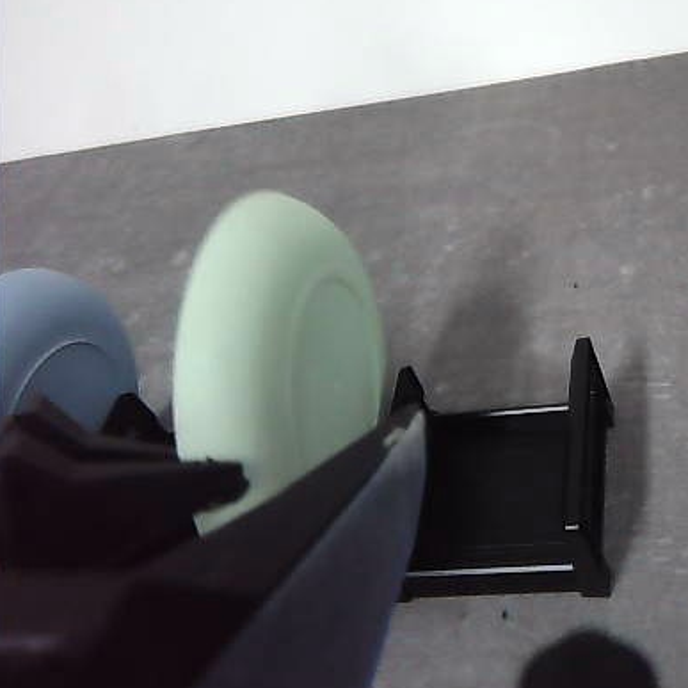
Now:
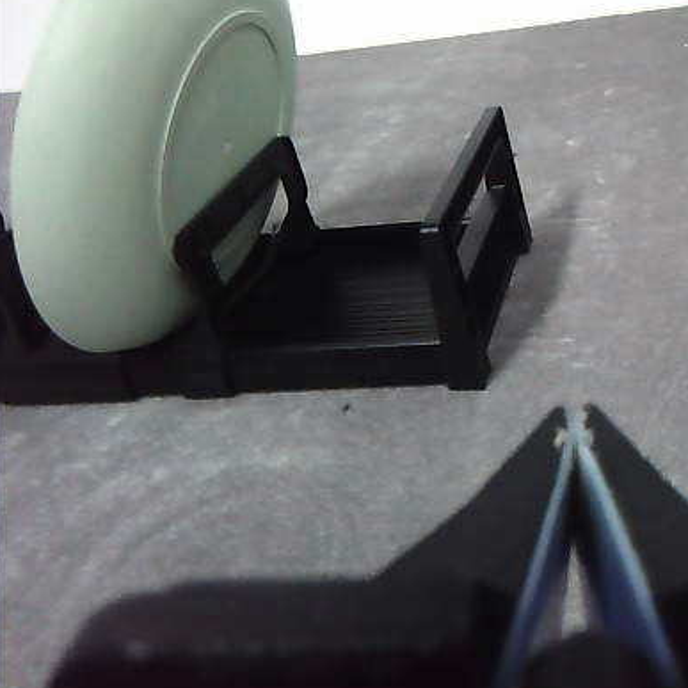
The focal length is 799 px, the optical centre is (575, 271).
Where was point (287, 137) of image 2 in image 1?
[407, 366]
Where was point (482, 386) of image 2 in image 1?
[608, 594]
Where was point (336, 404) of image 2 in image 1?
[496, 611]
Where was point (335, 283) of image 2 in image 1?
[458, 468]
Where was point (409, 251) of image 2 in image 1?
[514, 430]
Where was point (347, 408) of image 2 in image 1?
[505, 615]
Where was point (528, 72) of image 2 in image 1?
[564, 154]
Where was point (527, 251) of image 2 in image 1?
[613, 426]
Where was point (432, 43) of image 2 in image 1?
[458, 100]
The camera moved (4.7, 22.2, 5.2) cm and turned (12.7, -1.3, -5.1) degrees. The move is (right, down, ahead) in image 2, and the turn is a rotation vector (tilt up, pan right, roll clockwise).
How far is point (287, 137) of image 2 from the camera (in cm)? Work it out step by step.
Match in image 1: (407, 366)
Lens distortion: small
Corrected for the turn = (407, 366) rotated by (-12.7, 1.3, 5.1) degrees = (402, 537)
Shift in y = 537 - 137 = 400 px
Pixels from centre = 537 - 271 = 266 px
Depth = (focal length × move down - pixels from centre × move ahead) / shift = (799 × 22.2 - 266 × 5.2) / 400 = (17737.8 - 1383.2) / 400 = 16354.6 / 400 = 40.9 cm
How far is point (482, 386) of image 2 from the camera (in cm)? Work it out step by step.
Match in image 1: (608, 594)
Lens distortion: small
Corrected for the turn = (608, 594) rotated by (-12.7, 1.3, 5.1) degrees = (590, 828)
Shift in y = 828 - 386 = 442 px
Pixels from centre = 828 - 271 = 557 px
Depth = (focal length × move down - pixels from centre × move ahead) / shift = (799 × 22.2 - 557 × 5.2) / 442 = (17737.8 - 2896.4) / 442 = 14841.4 / 442 = 33.6 cm
